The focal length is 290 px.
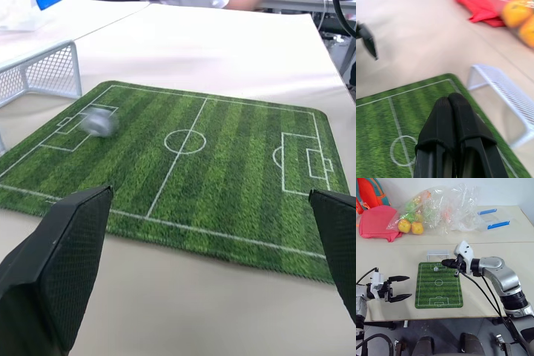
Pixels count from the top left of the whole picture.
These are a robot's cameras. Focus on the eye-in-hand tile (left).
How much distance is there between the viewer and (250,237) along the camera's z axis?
0.153m

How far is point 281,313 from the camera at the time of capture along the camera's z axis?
0.123m

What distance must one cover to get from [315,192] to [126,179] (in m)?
0.122

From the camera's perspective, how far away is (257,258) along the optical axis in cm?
14.3

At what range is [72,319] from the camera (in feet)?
0.233

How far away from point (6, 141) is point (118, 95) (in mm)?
114

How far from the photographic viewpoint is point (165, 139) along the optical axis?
0.765 feet

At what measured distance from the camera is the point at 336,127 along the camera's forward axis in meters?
0.254

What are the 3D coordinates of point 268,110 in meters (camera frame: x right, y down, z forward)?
(0.086, -0.064, 0.276)

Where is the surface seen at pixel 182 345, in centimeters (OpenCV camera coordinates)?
(0.2, 6.5, 11.3)

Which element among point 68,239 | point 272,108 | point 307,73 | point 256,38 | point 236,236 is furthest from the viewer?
point 256,38

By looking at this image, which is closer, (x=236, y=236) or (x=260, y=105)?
(x=236, y=236)

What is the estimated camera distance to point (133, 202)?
0.572 ft

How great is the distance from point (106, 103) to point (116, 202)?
0.473 ft

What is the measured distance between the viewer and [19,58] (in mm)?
211

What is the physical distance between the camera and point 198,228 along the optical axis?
15.8cm

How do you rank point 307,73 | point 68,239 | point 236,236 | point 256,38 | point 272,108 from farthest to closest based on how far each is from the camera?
point 256,38, point 307,73, point 272,108, point 236,236, point 68,239

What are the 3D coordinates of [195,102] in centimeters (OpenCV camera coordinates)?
(1.7, -7.4, 28.8)

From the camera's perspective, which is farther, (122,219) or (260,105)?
(260,105)

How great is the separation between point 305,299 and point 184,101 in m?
0.213

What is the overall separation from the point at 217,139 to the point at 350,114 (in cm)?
14.6

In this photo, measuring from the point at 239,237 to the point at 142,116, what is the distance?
0.156m

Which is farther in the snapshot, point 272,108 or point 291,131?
point 272,108
